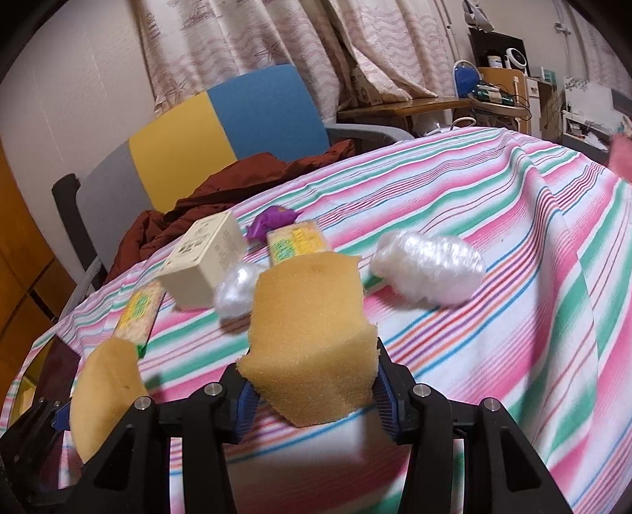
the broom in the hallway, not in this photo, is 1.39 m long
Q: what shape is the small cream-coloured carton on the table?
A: rectangular box
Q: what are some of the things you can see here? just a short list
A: striped cloth, sponges, a small box, clear plastic bundles, a chair, curtains
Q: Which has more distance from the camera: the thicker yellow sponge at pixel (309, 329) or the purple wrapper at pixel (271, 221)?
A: The purple wrapper
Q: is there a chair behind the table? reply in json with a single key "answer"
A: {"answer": "yes"}
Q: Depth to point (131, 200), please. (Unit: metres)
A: 0.758 m
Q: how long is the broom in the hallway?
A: 1.39 m
